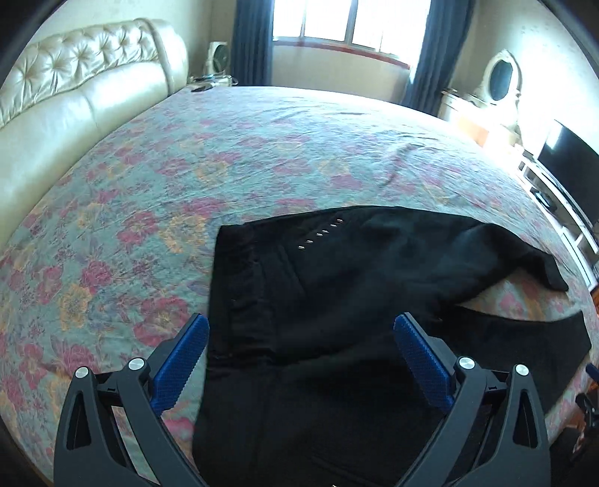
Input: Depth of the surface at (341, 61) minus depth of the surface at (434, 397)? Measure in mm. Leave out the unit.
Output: 2073
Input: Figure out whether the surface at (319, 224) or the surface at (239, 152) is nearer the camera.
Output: surface at (319, 224)
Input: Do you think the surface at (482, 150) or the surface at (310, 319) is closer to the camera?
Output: surface at (310, 319)
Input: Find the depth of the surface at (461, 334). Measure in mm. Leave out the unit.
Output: 222
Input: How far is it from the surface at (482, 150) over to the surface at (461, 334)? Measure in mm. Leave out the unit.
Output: 1404
